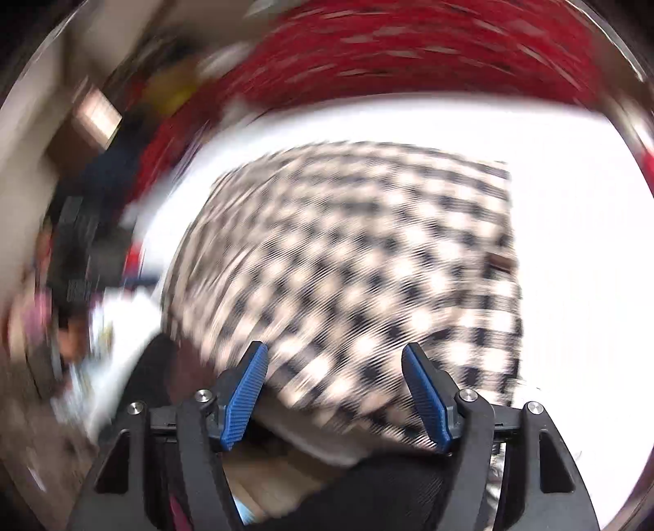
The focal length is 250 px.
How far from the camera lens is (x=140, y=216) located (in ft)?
2.427

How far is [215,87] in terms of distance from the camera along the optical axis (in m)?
0.619

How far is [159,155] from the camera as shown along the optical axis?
0.827 metres

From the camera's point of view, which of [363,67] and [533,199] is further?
[363,67]

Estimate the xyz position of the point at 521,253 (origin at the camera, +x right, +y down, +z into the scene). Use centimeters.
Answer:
(18.4, -2.3, 18.5)

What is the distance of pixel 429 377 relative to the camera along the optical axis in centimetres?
8.1

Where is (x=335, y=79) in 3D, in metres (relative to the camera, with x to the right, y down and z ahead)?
(0.021, -0.479, 0.469)

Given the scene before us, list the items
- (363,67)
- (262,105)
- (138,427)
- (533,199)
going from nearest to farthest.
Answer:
(138,427) → (533,199) → (363,67) → (262,105)

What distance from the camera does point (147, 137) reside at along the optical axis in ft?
2.553

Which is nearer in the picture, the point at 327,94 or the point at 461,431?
the point at 461,431

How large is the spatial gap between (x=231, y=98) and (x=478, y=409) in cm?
93.8

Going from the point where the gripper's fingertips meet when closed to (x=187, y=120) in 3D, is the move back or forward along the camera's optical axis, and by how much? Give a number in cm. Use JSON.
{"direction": "forward", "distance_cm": 69.5}

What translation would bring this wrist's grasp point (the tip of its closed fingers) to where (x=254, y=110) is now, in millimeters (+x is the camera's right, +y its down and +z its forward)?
(-235, -576, 531)

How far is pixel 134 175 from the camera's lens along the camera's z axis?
0.763 meters

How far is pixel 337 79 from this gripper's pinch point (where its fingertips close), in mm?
614

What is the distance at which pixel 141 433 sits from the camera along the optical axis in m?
0.049

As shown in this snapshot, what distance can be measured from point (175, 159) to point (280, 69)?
0.650 meters

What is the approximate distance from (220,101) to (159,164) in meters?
0.416

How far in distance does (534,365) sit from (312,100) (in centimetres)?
71.3

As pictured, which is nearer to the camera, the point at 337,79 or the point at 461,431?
the point at 461,431

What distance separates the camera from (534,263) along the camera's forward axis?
6.87 inches

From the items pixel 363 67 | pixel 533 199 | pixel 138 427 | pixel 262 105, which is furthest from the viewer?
pixel 262 105

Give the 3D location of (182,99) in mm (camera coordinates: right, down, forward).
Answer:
(-637, -783, 763)

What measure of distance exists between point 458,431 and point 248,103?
0.884 m

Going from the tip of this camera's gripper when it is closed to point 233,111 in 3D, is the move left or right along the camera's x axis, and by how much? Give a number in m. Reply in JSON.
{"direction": "left", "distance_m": 0.324}

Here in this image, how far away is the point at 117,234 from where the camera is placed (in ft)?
2.050

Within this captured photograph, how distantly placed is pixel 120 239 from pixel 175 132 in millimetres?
555
